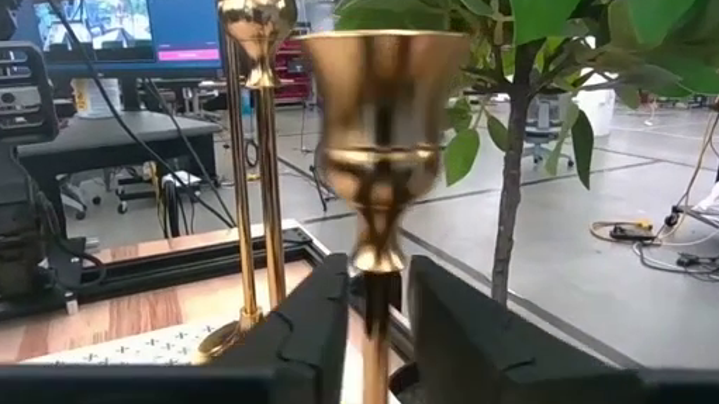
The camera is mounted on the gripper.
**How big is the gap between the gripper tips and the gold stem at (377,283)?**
~1.1 cm

